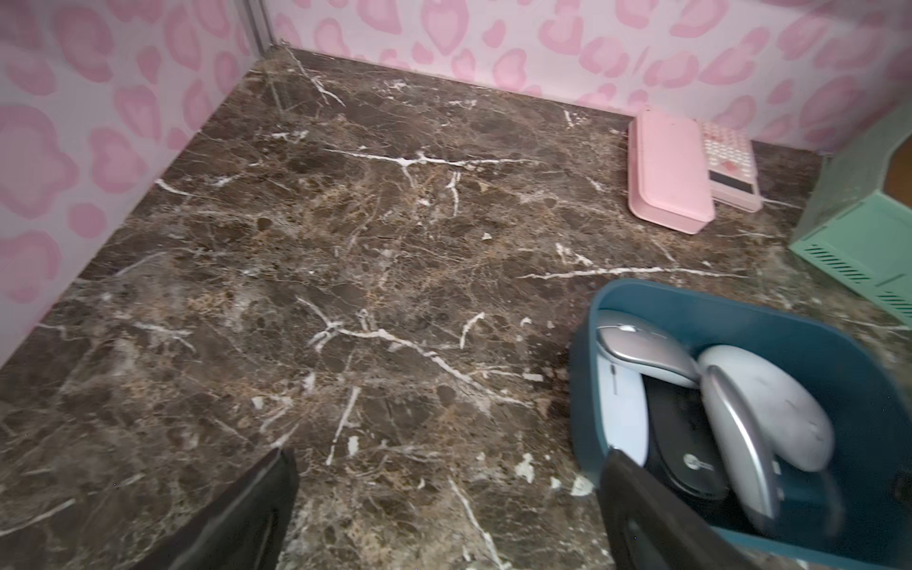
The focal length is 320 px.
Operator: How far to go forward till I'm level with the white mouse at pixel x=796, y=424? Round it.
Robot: roughly 0.12 metres
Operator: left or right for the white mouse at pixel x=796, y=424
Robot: right
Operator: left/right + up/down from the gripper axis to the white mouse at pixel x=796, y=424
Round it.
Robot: right by 0.28 metres / down by 0.12 metres
